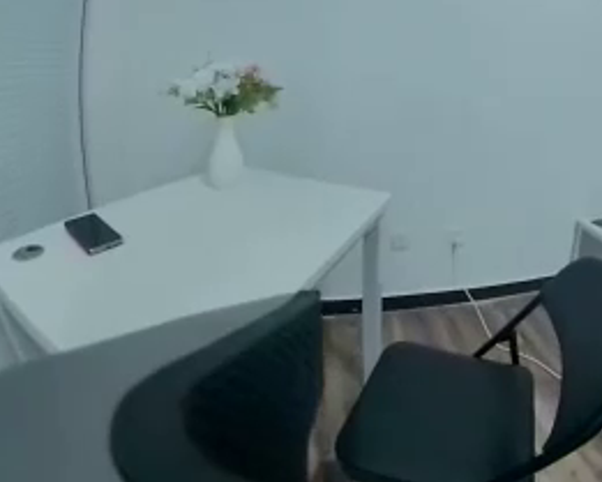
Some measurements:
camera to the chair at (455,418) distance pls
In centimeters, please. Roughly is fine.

It's 74 centimeters away.

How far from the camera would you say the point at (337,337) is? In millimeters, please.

Roughly 1621 millimeters.

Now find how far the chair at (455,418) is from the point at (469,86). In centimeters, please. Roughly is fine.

Looks like 119 centimeters.

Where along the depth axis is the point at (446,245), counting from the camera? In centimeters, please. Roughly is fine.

I'd estimate 155 centimeters.

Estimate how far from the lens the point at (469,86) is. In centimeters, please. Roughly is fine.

Close to 121 centimeters.

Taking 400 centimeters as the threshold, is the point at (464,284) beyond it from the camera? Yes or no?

No.

